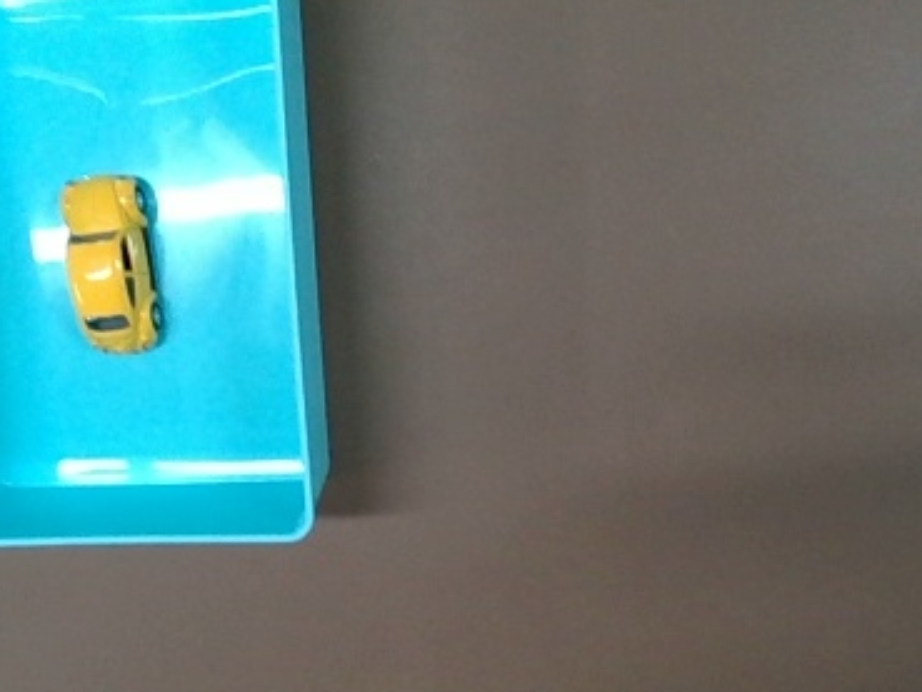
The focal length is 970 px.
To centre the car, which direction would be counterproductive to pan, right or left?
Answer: Right.
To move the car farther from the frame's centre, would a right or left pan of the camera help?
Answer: Right.
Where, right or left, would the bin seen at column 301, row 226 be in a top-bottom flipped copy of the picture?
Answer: Left.
